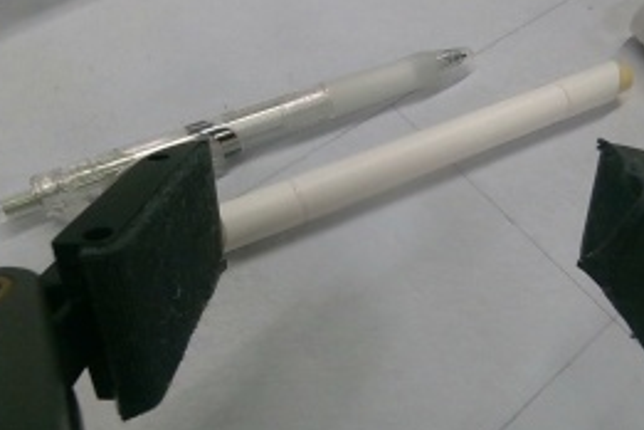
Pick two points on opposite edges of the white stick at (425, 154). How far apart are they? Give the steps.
Actual span ≈ 1.3 cm
Edge pixels: (418, 132), (433, 174)
Apparent span = √((433 − 418)² + (174 − 132)²) = 45 px
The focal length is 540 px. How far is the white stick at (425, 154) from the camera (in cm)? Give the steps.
Distance from the camera = focal length × actual span ÷ apparent span = 540 × 1.3 ÷ 45 = 15.6 cm
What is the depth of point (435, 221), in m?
0.154
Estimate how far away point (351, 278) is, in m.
0.144
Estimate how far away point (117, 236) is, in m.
0.073
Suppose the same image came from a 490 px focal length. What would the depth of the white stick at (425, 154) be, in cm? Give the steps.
Distance from the camera = focal length × actual span ÷ apparent span = 490 × 1.3 ÷ 45 = 14.2 cm
